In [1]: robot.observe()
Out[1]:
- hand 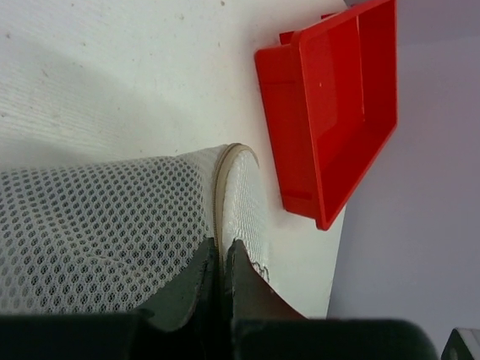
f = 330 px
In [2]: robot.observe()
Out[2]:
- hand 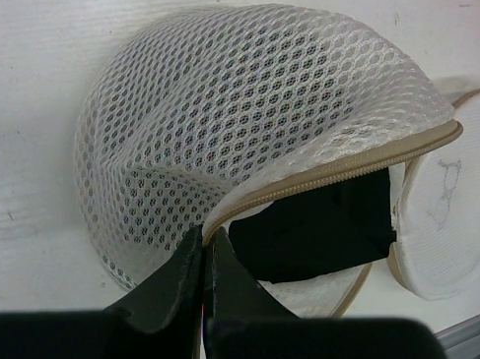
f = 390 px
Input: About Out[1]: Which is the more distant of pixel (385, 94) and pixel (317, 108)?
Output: Pixel (385, 94)
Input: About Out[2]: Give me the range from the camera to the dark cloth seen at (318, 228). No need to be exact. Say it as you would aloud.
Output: Two hundred eleven millimetres
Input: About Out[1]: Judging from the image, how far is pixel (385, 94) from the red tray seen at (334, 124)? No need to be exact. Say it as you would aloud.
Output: One hundred eighty-six millimetres
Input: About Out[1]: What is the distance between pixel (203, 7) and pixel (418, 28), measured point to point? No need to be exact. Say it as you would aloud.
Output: Six hundred seventeen millimetres
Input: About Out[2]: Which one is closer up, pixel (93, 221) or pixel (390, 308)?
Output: Pixel (93, 221)
